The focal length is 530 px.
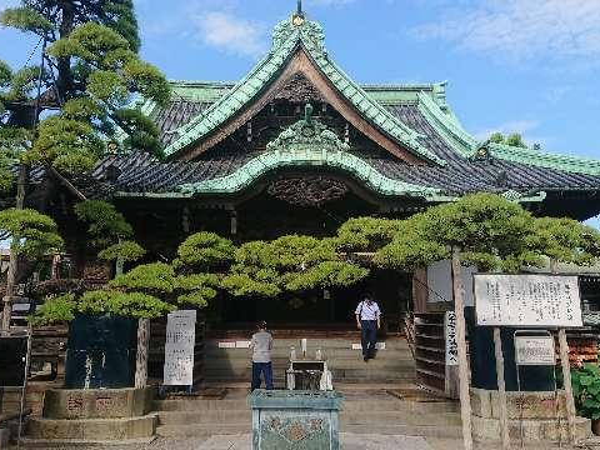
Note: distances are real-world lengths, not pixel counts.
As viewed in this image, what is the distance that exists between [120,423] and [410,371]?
7.54m

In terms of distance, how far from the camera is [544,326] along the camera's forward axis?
865cm

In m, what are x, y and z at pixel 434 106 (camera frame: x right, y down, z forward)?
(5.14, -4.53, 20.55)

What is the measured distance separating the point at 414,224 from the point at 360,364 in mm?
6342

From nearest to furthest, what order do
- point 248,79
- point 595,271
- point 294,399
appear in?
1. point 294,399
2. point 248,79
3. point 595,271

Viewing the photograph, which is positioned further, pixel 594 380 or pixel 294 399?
pixel 594 380

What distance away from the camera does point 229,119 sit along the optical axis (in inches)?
578

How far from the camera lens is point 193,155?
14795mm

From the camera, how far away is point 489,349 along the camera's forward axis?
10159mm

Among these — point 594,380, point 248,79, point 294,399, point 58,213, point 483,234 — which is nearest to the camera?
point 294,399

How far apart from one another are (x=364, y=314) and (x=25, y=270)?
8.08 m

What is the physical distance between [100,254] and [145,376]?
269 centimetres

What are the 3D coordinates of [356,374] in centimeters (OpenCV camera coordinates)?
(147, 386, 1381)

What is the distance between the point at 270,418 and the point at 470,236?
409cm

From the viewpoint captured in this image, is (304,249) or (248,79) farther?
(248,79)

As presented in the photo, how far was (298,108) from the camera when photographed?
15.5 meters

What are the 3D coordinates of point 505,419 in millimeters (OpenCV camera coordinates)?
(3155, 2984, 8265)

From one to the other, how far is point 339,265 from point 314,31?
33.7 feet

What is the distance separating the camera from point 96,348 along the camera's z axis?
10.1 meters

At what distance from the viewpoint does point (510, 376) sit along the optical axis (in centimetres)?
1019

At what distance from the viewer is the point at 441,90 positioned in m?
22.2

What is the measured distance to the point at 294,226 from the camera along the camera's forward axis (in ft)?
48.0

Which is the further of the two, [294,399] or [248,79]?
[248,79]
